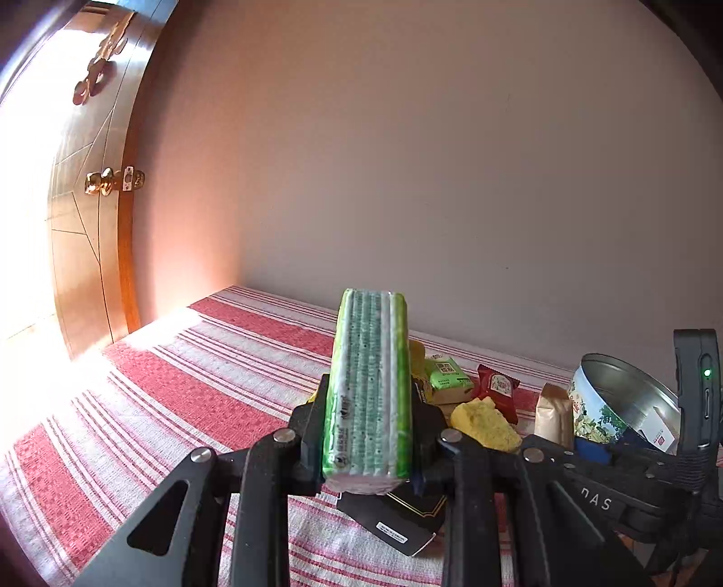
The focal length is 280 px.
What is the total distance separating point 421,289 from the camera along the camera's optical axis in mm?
430

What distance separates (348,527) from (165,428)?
0.533ft

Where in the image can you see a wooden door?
(82, 226)

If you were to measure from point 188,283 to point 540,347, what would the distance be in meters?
0.737

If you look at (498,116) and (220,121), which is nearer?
(498,116)

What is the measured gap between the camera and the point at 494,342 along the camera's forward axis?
427 millimetres

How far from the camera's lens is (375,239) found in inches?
16.63

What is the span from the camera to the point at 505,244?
37.3cm

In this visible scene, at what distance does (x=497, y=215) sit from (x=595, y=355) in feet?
0.864

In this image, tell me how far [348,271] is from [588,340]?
0.449m

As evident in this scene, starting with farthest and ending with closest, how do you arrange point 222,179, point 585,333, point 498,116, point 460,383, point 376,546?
point 222,179 → point 585,333 → point 498,116 → point 460,383 → point 376,546

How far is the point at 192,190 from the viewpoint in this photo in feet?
1.554

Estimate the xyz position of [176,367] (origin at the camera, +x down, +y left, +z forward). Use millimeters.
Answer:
(61, 201, 246)

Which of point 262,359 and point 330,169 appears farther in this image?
point 330,169

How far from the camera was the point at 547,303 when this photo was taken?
0.380m

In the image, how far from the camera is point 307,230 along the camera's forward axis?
44.5 centimetres

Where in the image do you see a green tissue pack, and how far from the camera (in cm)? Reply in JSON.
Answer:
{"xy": [368, 384], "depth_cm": 9.0}

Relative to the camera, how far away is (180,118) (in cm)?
42.0

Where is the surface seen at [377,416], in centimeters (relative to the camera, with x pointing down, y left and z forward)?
(3.3, -0.5, 8.3)
